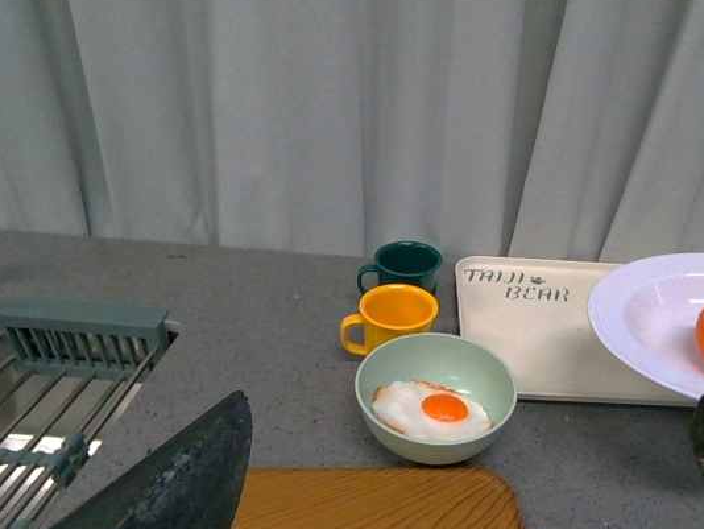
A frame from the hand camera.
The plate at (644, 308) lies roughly 16.8 inches from the fingertips.
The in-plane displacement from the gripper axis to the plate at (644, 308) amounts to 7.8 inches to the right and 6.6 inches down.
